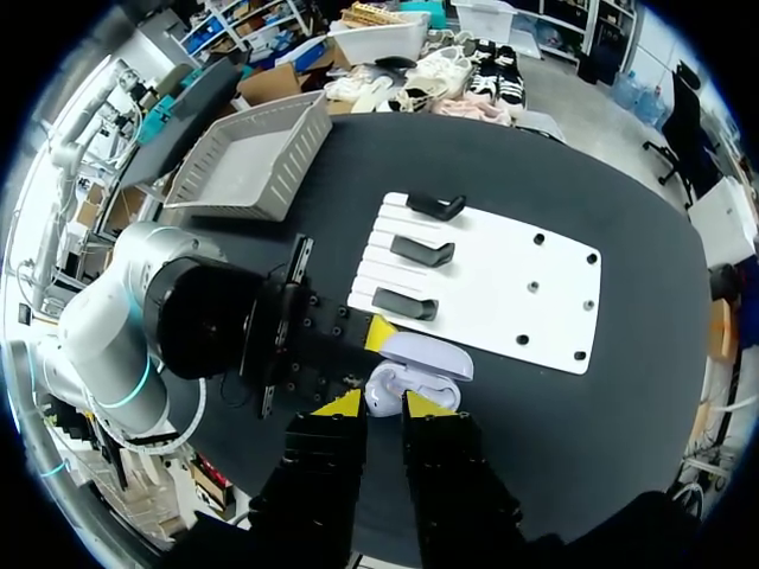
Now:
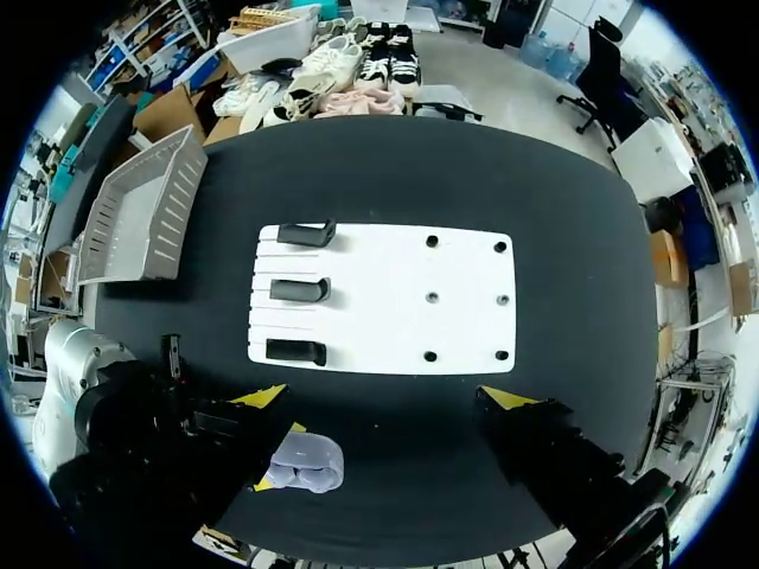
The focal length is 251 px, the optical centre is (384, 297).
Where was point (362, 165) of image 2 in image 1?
[483, 162]
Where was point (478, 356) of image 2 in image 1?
[561, 351]
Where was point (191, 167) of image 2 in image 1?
[317, 127]
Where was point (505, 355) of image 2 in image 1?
[583, 356]
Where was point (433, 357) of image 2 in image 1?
[525, 341]
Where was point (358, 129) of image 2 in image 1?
[478, 131]
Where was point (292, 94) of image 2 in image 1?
[408, 91]
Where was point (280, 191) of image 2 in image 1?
[406, 167]
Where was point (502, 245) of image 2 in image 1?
[593, 258]
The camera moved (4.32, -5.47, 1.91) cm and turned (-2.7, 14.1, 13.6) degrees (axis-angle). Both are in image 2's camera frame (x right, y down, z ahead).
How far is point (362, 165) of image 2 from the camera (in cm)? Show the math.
Same point in image 1: (483, 162)
Lens distortion: too large to triangulate
Estimated depth: about 28.7 cm
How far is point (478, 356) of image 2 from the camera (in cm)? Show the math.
Same point in image 1: (561, 351)
Lens distortion: too large to triangulate
Estimated depth: about 24.8 cm
